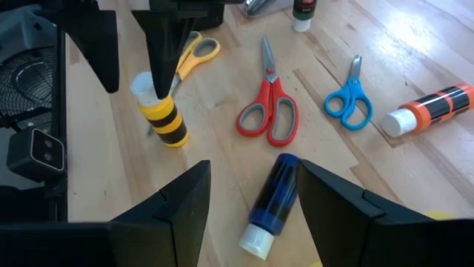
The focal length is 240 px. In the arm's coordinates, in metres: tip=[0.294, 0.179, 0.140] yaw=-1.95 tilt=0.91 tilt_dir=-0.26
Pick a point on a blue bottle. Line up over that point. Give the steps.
Blue bottle: pixel (270, 193)
Where the gripper would land: (269, 223)
Gap right in the image ≈ 0.003 m
Gap up in the image ≈ 0.027 m
Image right, in the arm's axes = (cos(yaw), sin(yaw)) = (cos(-1.95), sin(-1.95)) = (-0.370, -0.929)
Image up, in the arm's axes = (-sin(yaw), cos(yaw)) = (0.929, -0.370)
Move = gap right × image right + gap up × image up = 0.003 × (-0.370, -0.929) + 0.027 × (0.929, -0.370) = (0.024, -0.013) m
Goal = tip + move = (0.294, 0.179) + (0.024, -0.013) = (0.318, 0.166) m
Length of the move = √(0.024² + (-0.013)²) = 0.027 m
Lined up already (within 0.02 m)? 0.027 ≥ 0.02, so no
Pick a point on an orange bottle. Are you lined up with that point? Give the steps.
Orange bottle: pixel (429, 107)
Where the gripper would land: (269, 223)
Gap right in the image ≈ 0.180 m
Gap up in the image ≈ 0.115 m
Image right, in the arm's axes = (cos(yaw), sin(yaw)) = (cos(-1.95), sin(-1.95)) = (-0.370, -0.929)
Image up, in the arm's axes = (-sin(yaw), cos(yaw)) = (0.929, -0.370)
Move = gap right × image right + gap up × image up = 0.180 × (-0.370, -0.929) + 0.115 × (0.929, -0.370) = (0.040, -0.210) m
Goal = tip + move = (0.294, 0.179) + (0.040, -0.210) = (0.334, -0.031) m
Length of the move = √(0.040² + (-0.210)²) = 0.214 m
Lined up (within 0.02 m)? 0.214 ≥ 0.02, so no
